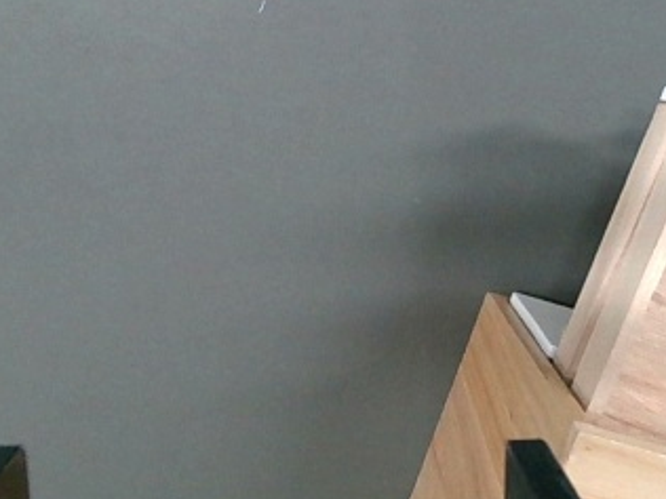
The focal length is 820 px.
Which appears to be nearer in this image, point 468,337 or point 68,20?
point 68,20

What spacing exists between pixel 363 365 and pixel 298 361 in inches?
1.87

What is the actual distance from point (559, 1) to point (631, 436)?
28.9cm

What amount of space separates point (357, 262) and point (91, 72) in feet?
0.734

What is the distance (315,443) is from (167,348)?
0.130 metres

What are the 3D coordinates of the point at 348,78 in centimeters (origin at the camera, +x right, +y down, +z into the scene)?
(1.0, -11.5, 54.5)

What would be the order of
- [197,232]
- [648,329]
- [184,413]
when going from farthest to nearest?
[184,413]
[197,232]
[648,329]

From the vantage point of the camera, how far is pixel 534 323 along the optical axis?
0.519 meters

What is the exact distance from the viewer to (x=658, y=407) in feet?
1.568

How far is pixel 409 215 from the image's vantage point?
0.572 m

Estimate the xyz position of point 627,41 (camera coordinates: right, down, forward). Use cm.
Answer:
(19.8, -14.1, 54.2)

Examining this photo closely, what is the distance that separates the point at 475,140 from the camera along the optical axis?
558 millimetres

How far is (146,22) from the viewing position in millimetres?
532

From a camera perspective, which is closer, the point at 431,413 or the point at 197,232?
the point at 197,232

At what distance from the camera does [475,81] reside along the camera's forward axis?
1.795 ft

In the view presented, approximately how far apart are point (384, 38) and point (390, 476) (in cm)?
32.3

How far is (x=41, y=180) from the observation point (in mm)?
560

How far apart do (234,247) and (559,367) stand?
0.771 ft

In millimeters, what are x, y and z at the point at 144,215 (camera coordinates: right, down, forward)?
(-132, -24, 568)

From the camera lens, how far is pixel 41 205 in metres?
0.565

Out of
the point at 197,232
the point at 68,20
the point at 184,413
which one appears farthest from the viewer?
the point at 184,413

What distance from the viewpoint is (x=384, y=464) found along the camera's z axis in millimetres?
623

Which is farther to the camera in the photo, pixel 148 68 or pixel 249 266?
pixel 249 266
